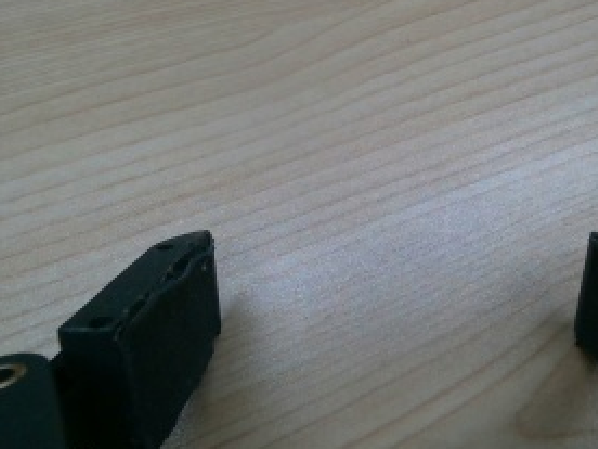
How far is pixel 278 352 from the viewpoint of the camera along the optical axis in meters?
0.100

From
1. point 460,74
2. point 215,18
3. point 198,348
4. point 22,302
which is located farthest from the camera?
point 215,18

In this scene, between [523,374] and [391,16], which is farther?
[391,16]

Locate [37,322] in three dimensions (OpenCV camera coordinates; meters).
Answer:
(-0.057, 0.022, 0.110)

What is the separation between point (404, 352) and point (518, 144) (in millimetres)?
65

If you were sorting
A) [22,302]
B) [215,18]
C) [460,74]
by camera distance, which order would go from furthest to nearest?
[215,18] > [460,74] > [22,302]

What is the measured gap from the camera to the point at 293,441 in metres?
0.092

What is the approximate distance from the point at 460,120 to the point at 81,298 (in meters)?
0.105

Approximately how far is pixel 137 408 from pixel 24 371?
1.4 cm

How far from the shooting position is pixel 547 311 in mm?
98

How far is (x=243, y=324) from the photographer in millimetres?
104

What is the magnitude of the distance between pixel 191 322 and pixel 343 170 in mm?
59

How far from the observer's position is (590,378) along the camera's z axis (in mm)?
90

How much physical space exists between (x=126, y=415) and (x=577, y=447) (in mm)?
81

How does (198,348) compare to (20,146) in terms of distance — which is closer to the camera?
(198,348)

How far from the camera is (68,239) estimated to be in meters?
0.119

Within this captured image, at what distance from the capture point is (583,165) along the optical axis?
115mm

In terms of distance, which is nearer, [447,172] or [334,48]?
[447,172]

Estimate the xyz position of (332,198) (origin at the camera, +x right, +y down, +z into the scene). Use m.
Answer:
(0.009, -0.007, 0.118)

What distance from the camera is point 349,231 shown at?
113mm

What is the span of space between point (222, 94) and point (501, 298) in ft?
0.308

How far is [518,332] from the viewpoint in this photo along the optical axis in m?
0.096

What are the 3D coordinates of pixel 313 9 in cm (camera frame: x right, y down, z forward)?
(0.5, -7.0, 15.4)
